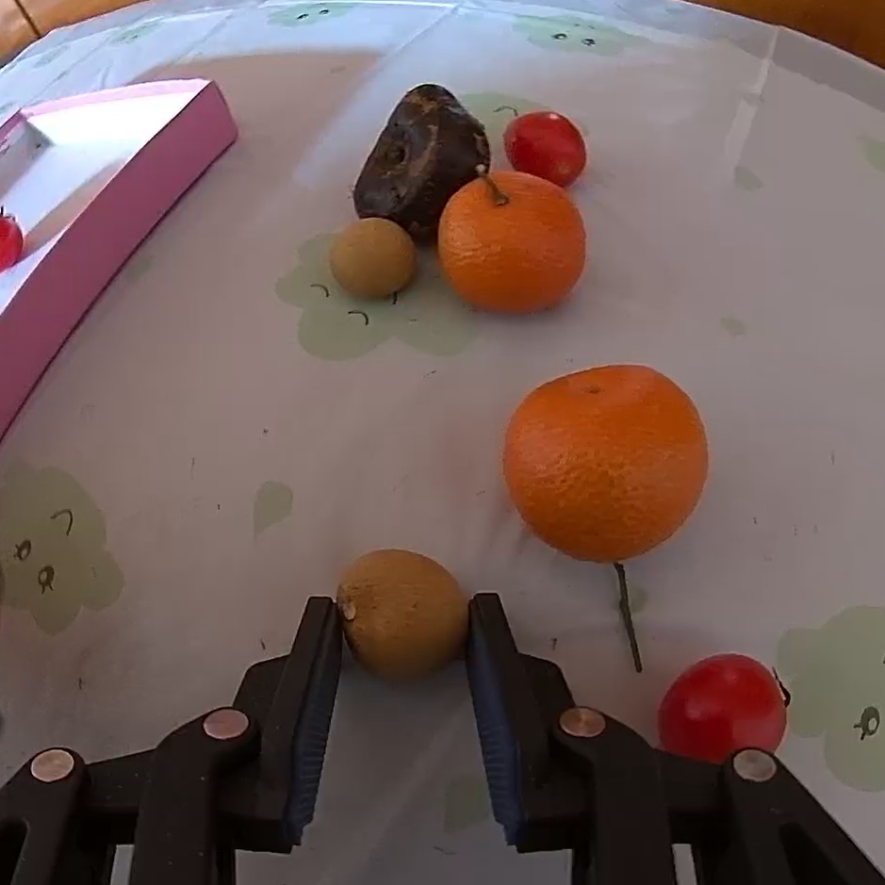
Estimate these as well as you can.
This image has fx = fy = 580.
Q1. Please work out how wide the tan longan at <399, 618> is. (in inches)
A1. 1.0 inches

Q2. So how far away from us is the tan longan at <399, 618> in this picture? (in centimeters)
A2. 10.7 centimeters

